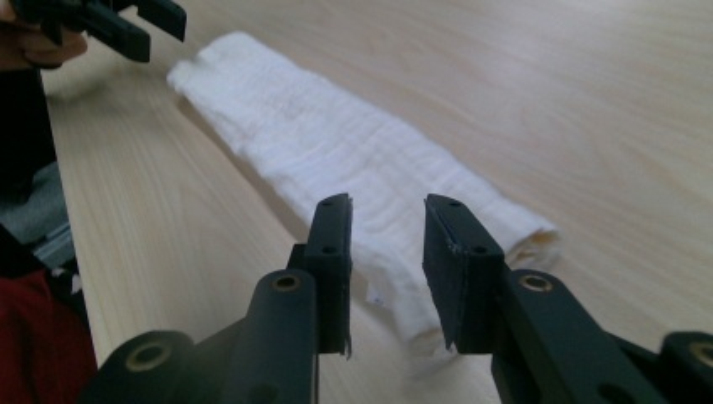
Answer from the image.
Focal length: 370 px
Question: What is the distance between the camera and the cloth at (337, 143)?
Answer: That's 20.5 cm.

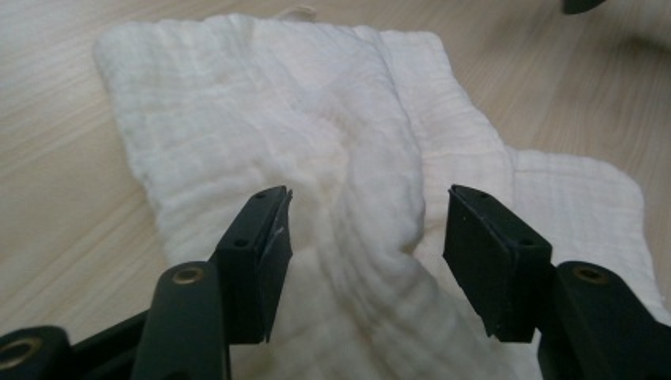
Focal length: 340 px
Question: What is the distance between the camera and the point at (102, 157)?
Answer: That's 13.4 cm.

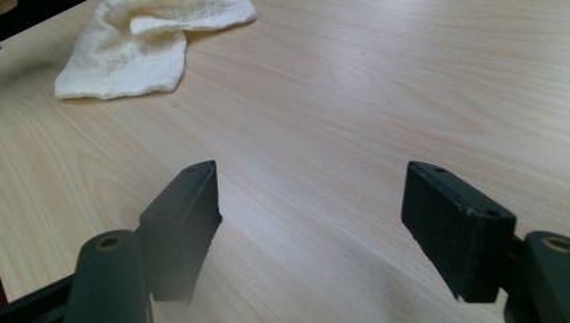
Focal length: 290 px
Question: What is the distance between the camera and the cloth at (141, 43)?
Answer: That's 32.3 cm.

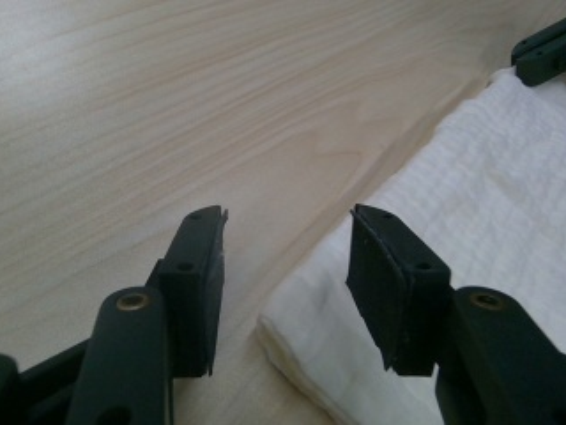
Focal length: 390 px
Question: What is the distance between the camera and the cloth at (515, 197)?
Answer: That's 19.6 cm.

